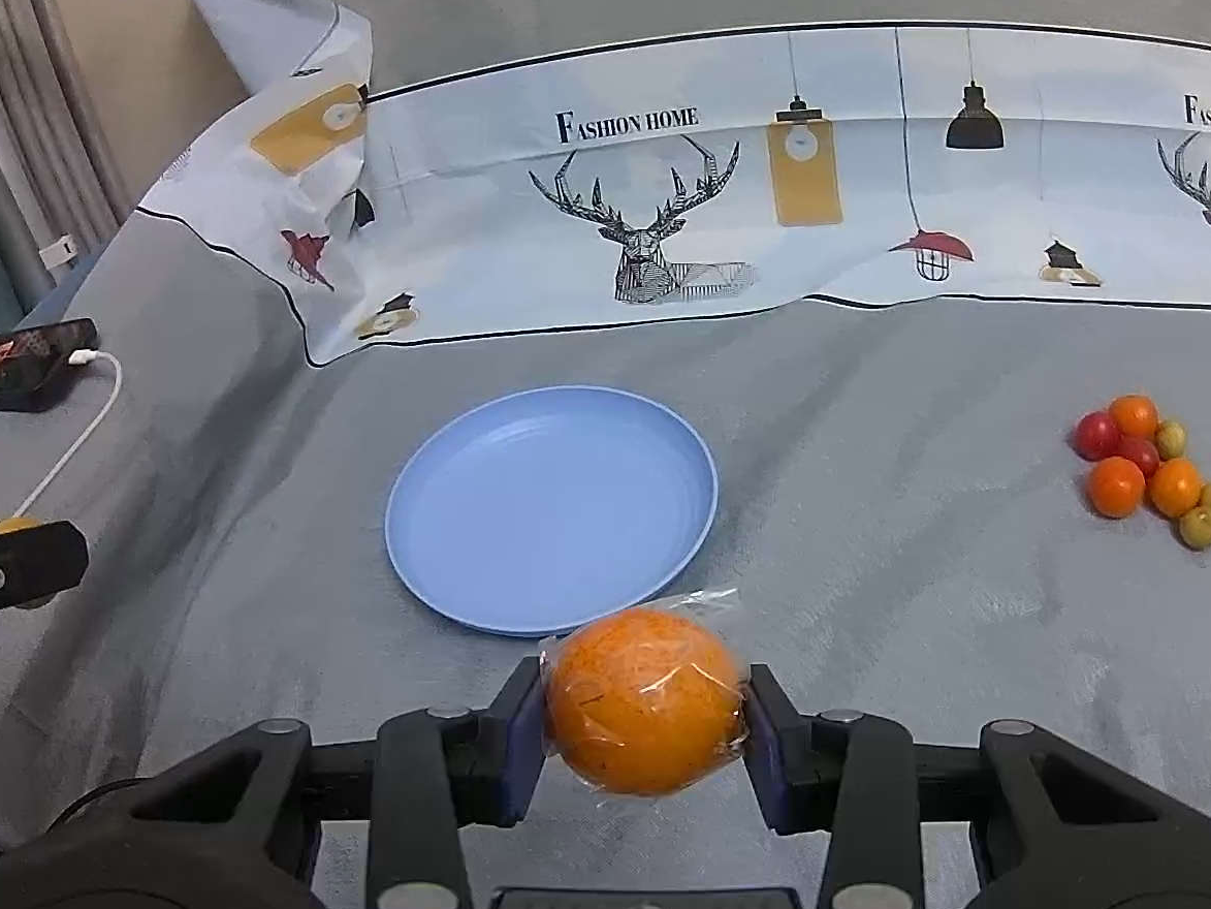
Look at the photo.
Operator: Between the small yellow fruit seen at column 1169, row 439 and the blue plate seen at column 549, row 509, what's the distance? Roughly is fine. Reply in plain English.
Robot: It's about 414 mm.
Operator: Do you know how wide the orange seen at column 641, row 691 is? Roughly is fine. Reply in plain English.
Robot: It measures about 32 mm.
